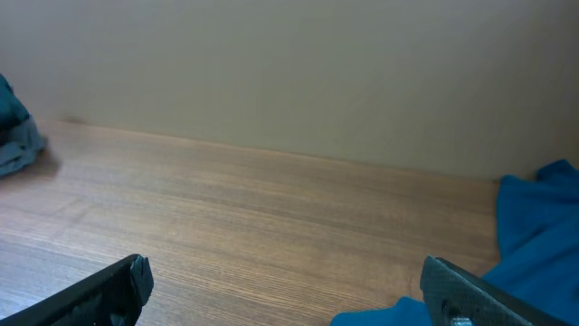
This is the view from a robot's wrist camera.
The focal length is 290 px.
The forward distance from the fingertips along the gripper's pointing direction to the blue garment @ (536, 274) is 17.8cm.
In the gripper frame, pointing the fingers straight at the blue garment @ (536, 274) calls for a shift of 28.2cm right and 18.3cm down.
